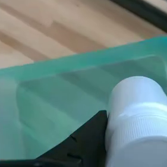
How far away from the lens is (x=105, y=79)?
0.293m

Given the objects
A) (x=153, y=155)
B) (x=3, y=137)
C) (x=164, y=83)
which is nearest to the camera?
(x=153, y=155)

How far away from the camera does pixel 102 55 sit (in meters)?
0.292

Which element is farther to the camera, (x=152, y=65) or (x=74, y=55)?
(x=74, y=55)

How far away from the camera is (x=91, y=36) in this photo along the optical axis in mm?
298

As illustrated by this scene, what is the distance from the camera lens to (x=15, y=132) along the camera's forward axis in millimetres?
321

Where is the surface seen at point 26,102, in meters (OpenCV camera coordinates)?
(-0.084, 0.030, 0.320)

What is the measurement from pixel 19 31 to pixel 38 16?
0.039 meters

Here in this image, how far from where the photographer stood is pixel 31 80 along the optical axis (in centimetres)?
32.0

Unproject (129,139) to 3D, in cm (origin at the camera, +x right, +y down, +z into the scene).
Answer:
(1.6, 1.9, 6.4)

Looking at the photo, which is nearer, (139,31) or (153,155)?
(153,155)

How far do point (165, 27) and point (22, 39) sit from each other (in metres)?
0.220

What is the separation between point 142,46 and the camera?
8.88 inches

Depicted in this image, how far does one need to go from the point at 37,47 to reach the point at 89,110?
0.416ft

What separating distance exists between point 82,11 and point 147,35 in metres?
0.106

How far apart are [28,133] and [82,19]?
19.4 cm

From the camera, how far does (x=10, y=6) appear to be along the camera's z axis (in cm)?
33.4

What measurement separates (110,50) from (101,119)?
205 mm

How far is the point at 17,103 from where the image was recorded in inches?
12.72

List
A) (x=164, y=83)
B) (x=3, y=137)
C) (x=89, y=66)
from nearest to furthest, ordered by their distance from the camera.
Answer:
(x=164, y=83) < (x=89, y=66) < (x=3, y=137)

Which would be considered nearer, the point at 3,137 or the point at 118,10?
the point at 118,10

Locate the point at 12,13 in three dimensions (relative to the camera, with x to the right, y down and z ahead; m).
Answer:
(-0.108, -0.110, 0.333)

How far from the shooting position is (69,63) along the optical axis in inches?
12.03
